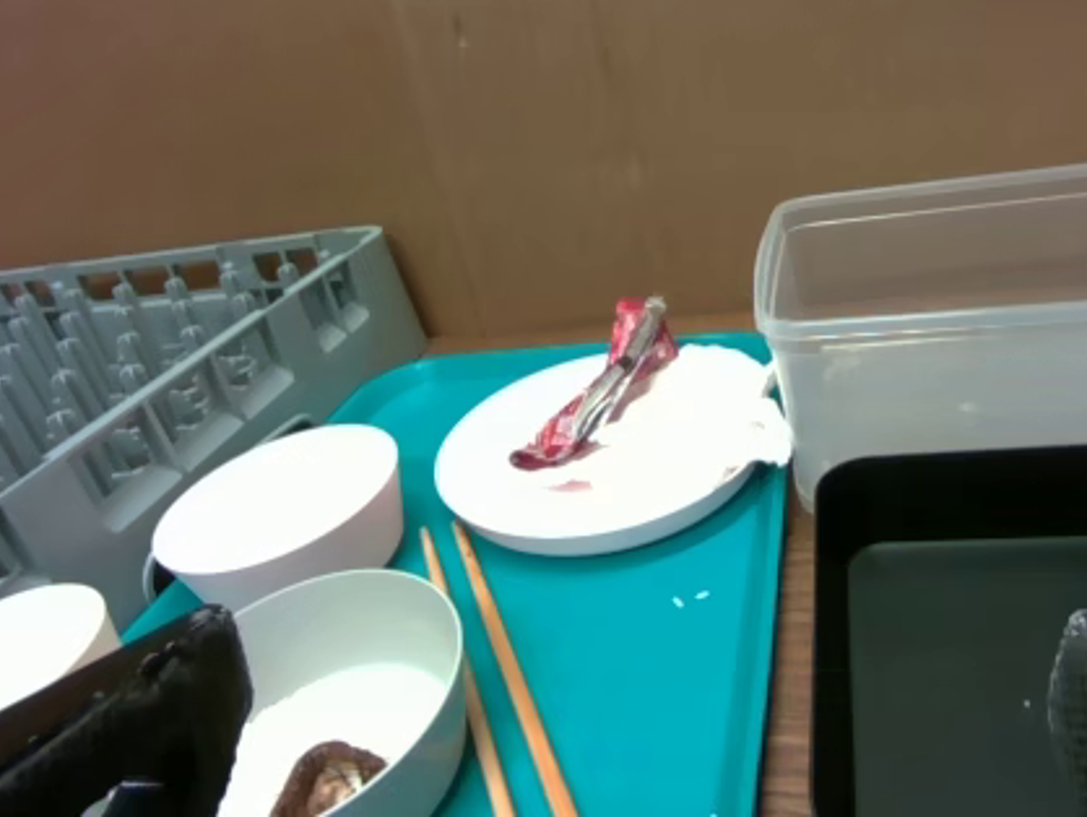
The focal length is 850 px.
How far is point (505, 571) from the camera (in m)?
0.41
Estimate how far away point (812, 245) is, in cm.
50.4
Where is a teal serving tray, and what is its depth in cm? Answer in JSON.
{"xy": [638, 623], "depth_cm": 36.0}
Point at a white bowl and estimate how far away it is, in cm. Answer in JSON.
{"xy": [284, 519], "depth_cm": 44.6}
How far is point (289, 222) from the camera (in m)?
0.70
